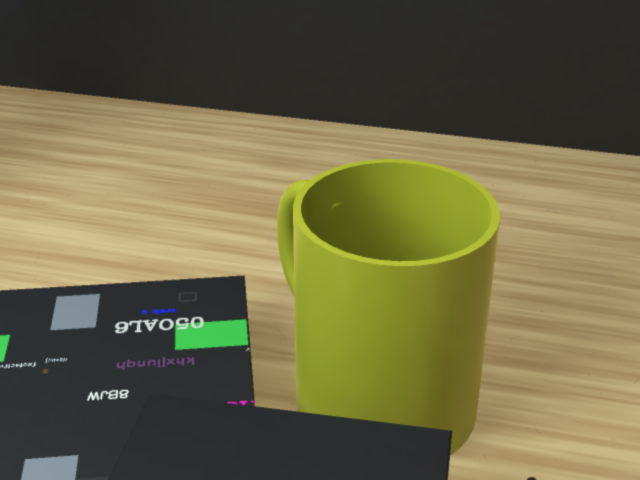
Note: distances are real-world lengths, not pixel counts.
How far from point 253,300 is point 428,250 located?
0.361 ft

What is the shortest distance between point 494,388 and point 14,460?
206 mm

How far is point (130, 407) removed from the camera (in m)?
0.386

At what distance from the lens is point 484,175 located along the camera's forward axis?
1.970ft

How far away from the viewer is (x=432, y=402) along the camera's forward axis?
378 millimetres

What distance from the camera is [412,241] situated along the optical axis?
1.386ft

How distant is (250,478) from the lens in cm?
29.0

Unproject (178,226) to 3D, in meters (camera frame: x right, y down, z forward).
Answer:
(-0.080, -0.008, 0.551)

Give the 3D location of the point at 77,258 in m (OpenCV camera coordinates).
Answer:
(-0.130, 0.010, 0.524)

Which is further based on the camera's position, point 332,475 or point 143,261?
point 143,261

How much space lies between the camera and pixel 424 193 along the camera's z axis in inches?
16.06

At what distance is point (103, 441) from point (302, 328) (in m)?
0.087

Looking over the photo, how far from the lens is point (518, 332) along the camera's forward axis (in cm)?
47.1

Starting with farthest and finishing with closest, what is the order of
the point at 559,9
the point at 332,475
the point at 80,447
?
the point at 559,9, the point at 80,447, the point at 332,475

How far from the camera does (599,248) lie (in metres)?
0.532

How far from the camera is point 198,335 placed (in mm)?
424

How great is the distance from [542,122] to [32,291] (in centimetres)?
34.0

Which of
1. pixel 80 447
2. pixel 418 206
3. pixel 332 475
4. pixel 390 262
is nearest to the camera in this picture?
pixel 332 475

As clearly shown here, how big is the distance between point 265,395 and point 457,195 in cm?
12.3

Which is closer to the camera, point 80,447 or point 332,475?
point 332,475

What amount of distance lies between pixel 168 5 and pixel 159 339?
11.82 inches

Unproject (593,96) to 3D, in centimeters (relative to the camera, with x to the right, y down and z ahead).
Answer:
(17.0, -8.9, 60.8)

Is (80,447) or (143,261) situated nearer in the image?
(80,447)
